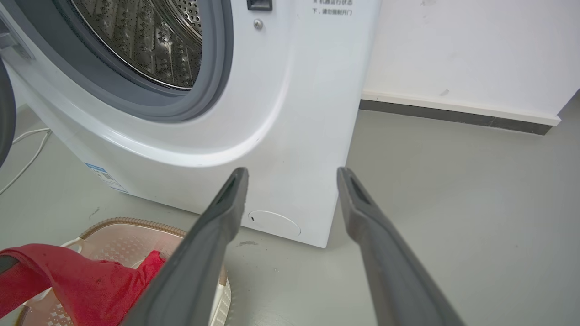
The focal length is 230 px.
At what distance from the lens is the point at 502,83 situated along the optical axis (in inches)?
25.89

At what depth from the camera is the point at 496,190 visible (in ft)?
1.975

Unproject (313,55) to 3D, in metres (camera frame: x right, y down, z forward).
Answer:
(0.020, -0.093, 0.191)

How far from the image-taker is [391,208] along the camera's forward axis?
0.583m

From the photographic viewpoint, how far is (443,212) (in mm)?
569

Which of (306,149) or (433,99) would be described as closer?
(306,149)

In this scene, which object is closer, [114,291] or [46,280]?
[46,280]

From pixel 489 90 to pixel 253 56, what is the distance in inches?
32.19

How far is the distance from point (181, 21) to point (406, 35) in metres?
0.654

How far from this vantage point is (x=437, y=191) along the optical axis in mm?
611

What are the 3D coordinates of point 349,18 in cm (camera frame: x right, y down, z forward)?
(4.5, -10.8, 16.4)

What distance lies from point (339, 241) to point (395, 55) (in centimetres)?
60.0

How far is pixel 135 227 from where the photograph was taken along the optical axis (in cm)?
42.2

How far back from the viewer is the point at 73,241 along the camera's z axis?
1.256 ft

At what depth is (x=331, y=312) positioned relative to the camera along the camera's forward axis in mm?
439
